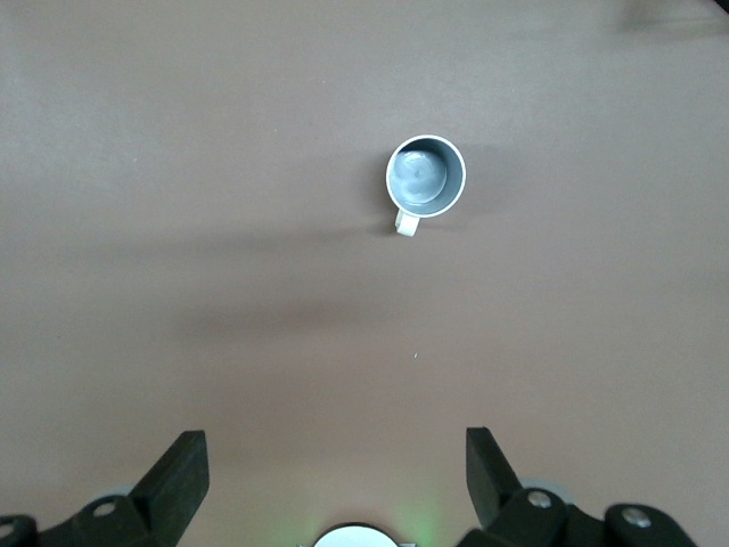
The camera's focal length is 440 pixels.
Query: Tell me which of pixel x=296, y=171 and pixel x=329, y=494 is more distant from the lens.
Result: Of pixel x=296, y=171 and pixel x=329, y=494, the more distant from the viewpoint is pixel x=329, y=494.
Query: Next, the distance between pixel x=408, y=308 and pixel x=64, y=230. (Unit: mm)
Result: The segment joining pixel x=408, y=308 and pixel x=64, y=230 has a length of 468 mm.
Query: Work out how far pixel x=408, y=308 is from the camera's viewpoint. (Unit: mm)
Result: From where the picture was taken, pixel x=408, y=308 is about 591 mm away.
Query: How far is pixel x=319, y=305 from me, looking through this camera? (Unit: mm)
Result: The camera depth at pixel x=319, y=305 is 595 mm.
Query: depth of pixel x=55, y=199
(Unit: mm)
Result: The distance between the camera and pixel x=55, y=199 comes out to 569 mm.
Query: Less than 400 mm from the camera: is that where pixel x=64, y=230 is? Write 1 for yes and 0 for no.
Result: 0
Query: Let me know the depth of pixel x=328, y=298. (Unit: mm)
Result: The depth of pixel x=328, y=298 is 591 mm.
